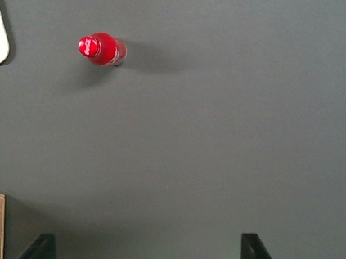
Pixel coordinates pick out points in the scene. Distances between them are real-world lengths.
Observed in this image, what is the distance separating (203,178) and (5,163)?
416 millimetres

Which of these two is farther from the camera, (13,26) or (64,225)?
(64,225)

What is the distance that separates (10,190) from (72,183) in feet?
0.438

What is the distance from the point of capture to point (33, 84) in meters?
0.616

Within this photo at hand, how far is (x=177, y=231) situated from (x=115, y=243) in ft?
0.450

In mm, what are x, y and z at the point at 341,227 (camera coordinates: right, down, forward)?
(370, 216, 697)

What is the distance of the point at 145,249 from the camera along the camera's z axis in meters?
0.689

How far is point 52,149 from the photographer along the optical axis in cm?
64.1

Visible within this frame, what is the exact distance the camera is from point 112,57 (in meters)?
0.500

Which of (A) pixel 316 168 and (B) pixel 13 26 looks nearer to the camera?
(B) pixel 13 26

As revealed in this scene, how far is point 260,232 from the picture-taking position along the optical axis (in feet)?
2.269

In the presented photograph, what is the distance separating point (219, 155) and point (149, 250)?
26.2 centimetres

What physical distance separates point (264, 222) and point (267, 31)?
1.314 ft

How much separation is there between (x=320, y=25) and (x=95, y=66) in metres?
0.445

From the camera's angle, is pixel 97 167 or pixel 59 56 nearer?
pixel 59 56

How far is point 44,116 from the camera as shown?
62.8 cm

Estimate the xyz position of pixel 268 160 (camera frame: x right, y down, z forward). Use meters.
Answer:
(0.199, 0.065, 0.662)

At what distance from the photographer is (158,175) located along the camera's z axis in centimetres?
66.0

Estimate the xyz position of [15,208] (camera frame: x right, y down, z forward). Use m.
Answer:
(-0.338, 0.168, 0.661)

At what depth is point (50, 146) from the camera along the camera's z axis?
64.0 centimetres

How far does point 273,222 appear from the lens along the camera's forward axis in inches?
27.11
